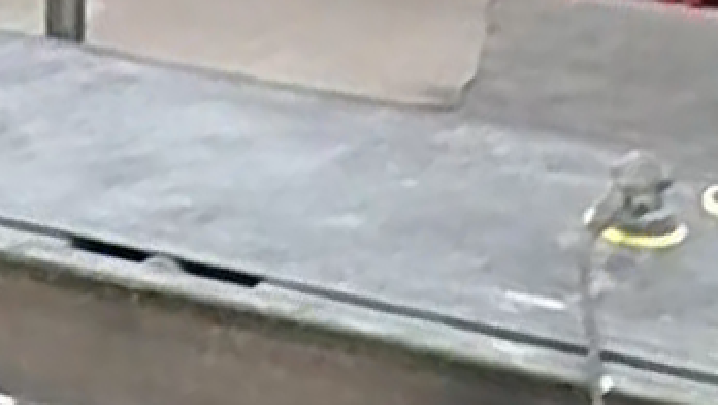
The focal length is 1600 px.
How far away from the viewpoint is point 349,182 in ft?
6.137

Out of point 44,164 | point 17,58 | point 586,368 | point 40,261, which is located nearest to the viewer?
point 586,368

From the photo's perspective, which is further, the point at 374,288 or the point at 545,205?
the point at 545,205

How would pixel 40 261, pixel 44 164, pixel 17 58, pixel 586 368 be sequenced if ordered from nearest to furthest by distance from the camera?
pixel 586 368, pixel 40 261, pixel 44 164, pixel 17 58

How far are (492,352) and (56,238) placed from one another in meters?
0.490

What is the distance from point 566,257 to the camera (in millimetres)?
1706

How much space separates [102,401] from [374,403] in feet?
1.075

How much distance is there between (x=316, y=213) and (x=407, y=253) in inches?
5.11

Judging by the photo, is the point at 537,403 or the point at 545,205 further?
the point at 545,205

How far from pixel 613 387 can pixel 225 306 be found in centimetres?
39.2

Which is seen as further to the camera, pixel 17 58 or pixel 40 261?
pixel 17 58

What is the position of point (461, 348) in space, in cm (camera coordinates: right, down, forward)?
(9.8, 14.0, 154.8)

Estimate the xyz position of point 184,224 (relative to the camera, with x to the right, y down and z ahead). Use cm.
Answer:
(-19.3, 2.4, 176.3)

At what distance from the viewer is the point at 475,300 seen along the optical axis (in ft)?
5.334

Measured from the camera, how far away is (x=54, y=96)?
201.1 cm

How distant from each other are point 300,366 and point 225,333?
0.084 metres

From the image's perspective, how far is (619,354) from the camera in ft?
4.964

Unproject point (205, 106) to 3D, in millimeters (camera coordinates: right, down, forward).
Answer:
(-197, -123, 2044)

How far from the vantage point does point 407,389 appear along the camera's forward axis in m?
1.582

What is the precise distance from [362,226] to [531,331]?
0.302 meters

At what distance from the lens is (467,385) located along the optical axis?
1552mm

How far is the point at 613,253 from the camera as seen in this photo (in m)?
1.707

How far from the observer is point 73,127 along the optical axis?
1.930 m
